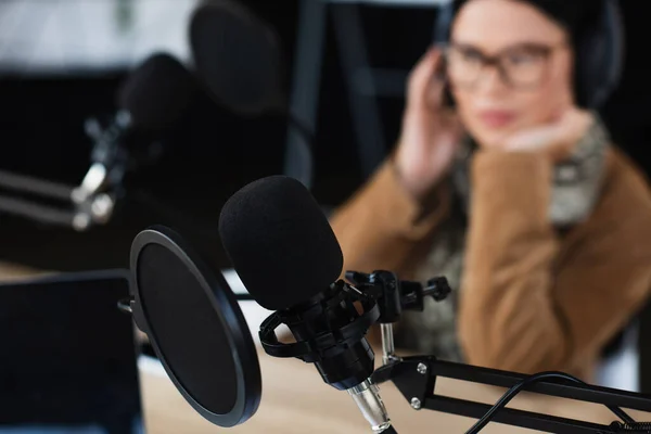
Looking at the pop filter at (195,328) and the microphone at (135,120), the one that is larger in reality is the microphone.
